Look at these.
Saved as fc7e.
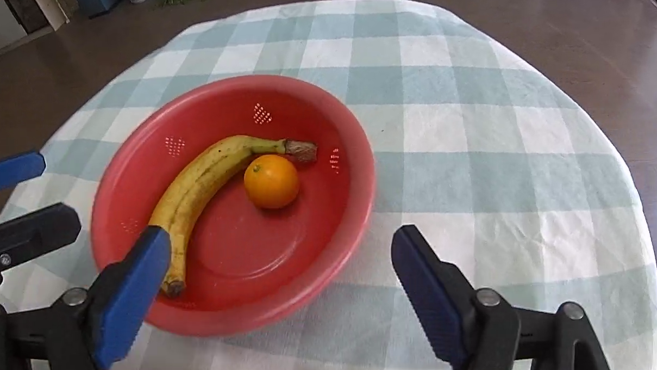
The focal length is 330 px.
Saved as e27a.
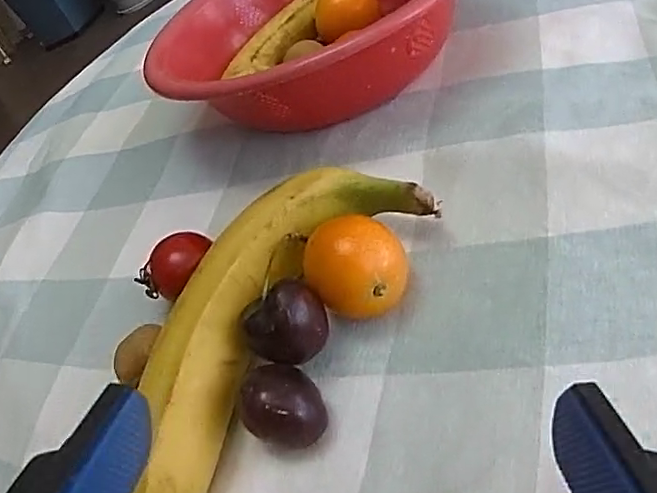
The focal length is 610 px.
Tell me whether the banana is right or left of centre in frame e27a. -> left
